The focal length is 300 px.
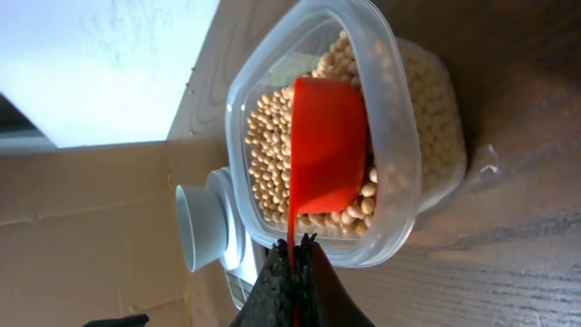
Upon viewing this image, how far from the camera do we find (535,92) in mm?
118

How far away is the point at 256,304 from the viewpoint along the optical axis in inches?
2.51

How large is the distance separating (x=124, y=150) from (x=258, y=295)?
119.5 centimetres

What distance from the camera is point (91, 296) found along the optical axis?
0.970 m

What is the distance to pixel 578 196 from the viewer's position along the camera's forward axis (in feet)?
0.361

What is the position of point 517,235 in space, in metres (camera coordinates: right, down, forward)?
(0.102, 0.033, 0.129)

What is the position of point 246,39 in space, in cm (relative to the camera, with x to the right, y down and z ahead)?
(-5.1, -15.2, 36.5)

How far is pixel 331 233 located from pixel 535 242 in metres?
0.086

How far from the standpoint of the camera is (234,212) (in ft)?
1.213

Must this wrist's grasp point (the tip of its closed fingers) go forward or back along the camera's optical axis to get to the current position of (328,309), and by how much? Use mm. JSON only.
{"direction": "back", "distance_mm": 36}

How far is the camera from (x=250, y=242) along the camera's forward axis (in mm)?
367

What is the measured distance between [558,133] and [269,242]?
158 millimetres

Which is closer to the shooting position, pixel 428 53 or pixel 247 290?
pixel 428 53

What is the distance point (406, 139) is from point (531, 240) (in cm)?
8.3

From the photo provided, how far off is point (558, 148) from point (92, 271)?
1.218 metres

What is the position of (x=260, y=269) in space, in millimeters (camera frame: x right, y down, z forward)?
(-34, 132, 363)

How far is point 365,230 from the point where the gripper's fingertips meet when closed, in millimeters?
50

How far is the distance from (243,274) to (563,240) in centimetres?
35.6

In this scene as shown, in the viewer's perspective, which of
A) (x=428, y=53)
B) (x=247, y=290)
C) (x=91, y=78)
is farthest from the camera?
(x=91, y=78)

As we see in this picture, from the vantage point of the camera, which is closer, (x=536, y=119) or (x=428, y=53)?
(x=536, y=119)

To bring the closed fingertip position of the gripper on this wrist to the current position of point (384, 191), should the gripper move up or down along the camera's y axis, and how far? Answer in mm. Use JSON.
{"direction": "up", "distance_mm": 25}

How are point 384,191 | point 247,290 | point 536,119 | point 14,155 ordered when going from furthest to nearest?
point 14,155
point 247,290
point 536,119
point 384,191

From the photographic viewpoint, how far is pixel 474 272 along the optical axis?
5.81 inches

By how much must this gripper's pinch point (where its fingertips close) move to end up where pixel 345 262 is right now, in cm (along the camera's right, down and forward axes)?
(2.4, 0.7, 2.8)

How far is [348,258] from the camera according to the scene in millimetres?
121

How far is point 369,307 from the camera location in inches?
8.62

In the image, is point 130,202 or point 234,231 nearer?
point 234,231
